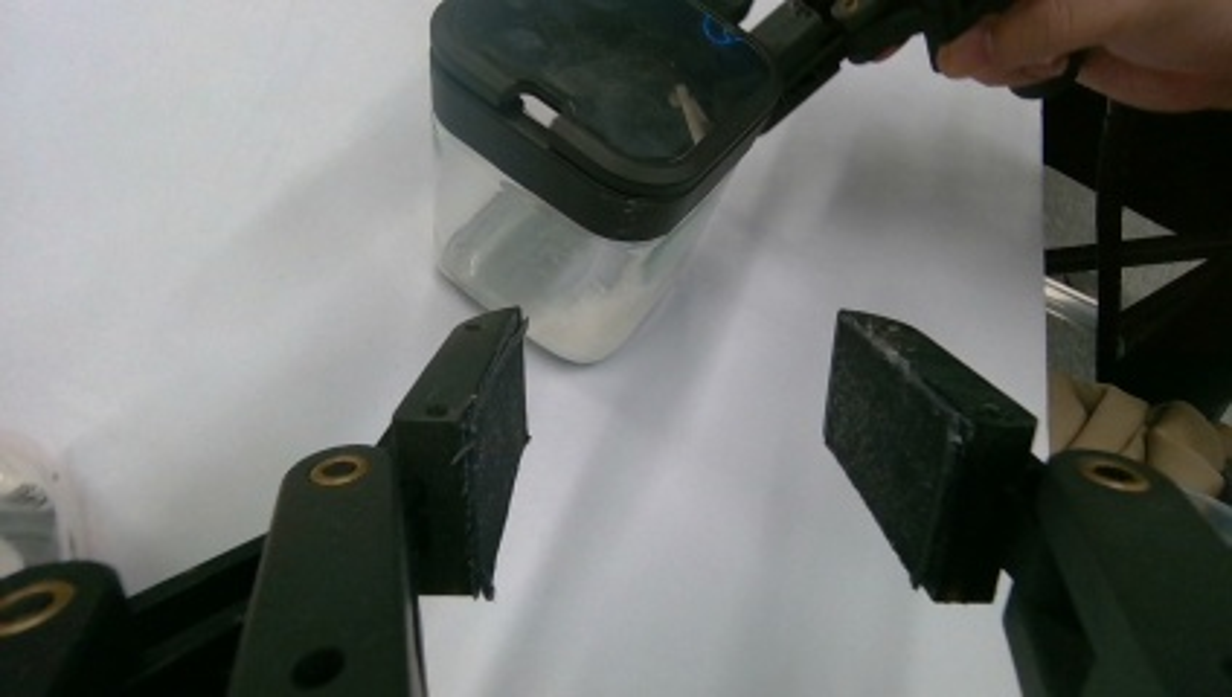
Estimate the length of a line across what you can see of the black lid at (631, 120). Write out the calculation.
True size ≈ 7.8 cm
Endpoints: (443, 120), (762, 120)
Size in pixels = 762 - 443 = 319 px
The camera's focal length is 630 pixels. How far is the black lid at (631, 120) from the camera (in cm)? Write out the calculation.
Distance = focal length · true size / size in pixels = 630 · 7.8 / 319 = 15.4 cm
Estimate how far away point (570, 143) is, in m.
0.140
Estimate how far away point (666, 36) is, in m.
0.162
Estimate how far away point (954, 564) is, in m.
0.077
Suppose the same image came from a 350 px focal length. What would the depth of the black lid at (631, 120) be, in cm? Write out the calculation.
Distance = focal length · true size / size in pixels = 350 · 7.8 / 319 = 8.6 cm
